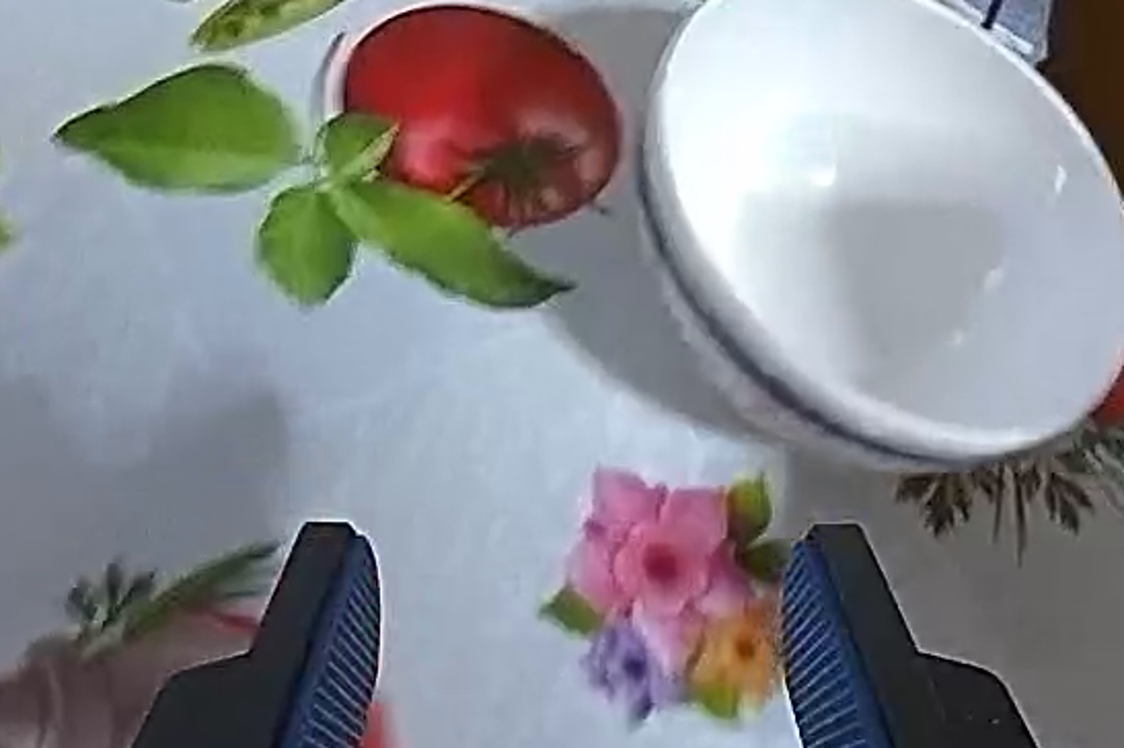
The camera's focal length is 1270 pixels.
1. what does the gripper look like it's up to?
It seems to be moving in to pick up or place the white bowl.
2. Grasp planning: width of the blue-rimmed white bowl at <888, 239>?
0.111 meters
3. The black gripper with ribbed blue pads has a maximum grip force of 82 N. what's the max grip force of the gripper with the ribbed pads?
Its maximum grip force is 82 N.
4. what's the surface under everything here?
Pale tablecloth with vegetable and flower prints
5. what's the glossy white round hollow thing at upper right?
A white bowl
